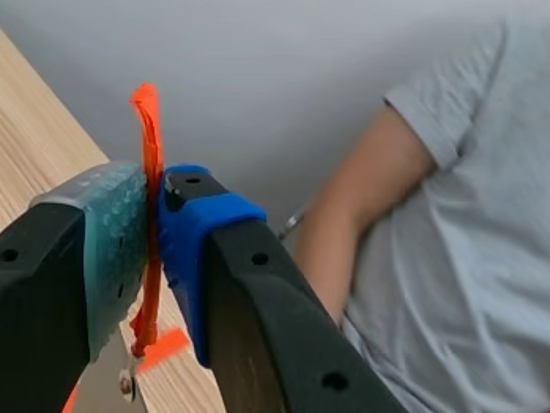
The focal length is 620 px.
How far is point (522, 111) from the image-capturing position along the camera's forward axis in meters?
0.750

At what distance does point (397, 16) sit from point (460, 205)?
11.73 inches

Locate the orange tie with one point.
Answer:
[145,137]

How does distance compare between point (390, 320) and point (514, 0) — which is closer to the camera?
point (390, 320)

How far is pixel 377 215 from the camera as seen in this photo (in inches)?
32.72

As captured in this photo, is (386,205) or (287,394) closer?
(287,394)

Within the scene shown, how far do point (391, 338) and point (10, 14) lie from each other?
69.0 centimetres

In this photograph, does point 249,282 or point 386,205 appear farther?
point 386,205

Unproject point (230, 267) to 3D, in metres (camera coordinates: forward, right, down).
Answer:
(0.089, -0.006, 0.009)

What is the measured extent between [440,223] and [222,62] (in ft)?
1.294

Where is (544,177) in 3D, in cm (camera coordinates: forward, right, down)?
(74.2, 30.9, -3.5)

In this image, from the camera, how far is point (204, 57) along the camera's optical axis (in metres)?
0.918

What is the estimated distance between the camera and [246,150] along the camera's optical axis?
1.042 metres

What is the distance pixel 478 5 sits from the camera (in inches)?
34.90

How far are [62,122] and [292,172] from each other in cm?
49.7

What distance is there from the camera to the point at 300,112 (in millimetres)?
996

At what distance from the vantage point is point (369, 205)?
0.810m

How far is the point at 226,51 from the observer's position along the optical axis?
914 millimetres
